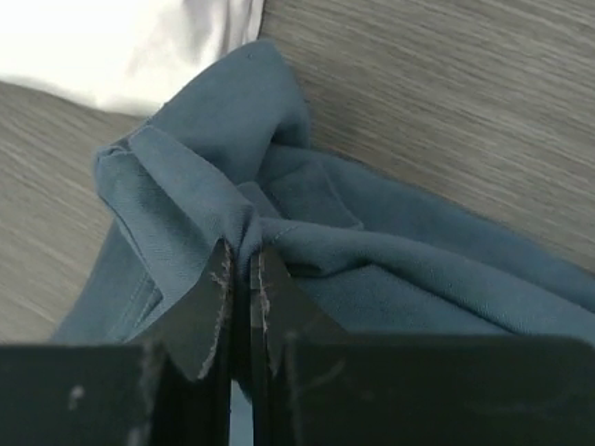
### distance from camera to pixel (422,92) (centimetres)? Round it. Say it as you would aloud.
Twenty-three centimetres.

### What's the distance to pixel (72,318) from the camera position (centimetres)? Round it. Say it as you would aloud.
Twenty-five centimetres.

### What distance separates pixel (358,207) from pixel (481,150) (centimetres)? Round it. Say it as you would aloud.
Six centimetres.

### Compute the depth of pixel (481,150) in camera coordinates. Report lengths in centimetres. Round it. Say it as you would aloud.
Twenty-three centimetres.

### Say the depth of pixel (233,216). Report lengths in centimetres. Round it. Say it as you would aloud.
Fifteen centimetres.

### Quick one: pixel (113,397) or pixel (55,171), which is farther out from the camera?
Pixel (55,171).

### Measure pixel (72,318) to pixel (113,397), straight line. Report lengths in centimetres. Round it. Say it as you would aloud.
Twenty-four centimetres.

